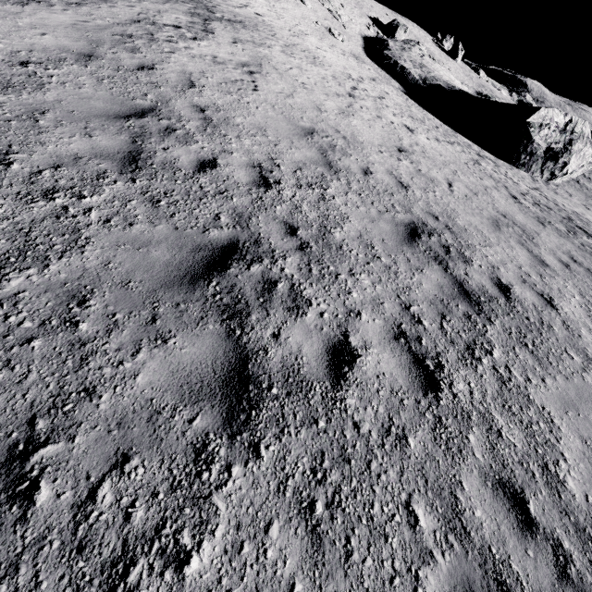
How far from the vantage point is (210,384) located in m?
2.62

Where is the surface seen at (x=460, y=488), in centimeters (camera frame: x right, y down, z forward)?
(145, 170, 262)

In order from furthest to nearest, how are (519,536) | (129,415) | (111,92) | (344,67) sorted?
(344,67)
(111,92)
(519,536)
(129,415)

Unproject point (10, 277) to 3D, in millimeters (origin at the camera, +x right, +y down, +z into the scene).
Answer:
(-2755, -183, 2857)

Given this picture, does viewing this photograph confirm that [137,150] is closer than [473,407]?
No

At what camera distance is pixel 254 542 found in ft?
6.50

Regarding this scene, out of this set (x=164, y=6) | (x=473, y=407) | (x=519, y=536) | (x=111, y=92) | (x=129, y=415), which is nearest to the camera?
(x=129, y=415)

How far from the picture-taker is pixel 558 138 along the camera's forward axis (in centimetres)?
2717

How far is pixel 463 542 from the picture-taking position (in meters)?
2.33

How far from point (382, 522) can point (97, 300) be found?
125 inches

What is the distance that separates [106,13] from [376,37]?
1566 inches

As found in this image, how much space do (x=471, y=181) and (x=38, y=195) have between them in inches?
500

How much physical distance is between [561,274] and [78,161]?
10.1 meters

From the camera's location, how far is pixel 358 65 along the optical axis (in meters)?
23.4

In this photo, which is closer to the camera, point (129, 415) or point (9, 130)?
point (129, 415)

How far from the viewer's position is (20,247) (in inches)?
123

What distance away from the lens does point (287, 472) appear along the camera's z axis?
2.32 metres

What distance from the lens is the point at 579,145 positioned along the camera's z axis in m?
27.6

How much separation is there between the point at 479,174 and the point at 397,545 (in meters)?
15.7

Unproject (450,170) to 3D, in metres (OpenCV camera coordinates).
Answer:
(5.85, -4.73, 11.18)

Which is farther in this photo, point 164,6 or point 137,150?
point 164,6

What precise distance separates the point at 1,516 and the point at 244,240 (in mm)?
3339

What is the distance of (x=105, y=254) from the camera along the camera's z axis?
132 inches
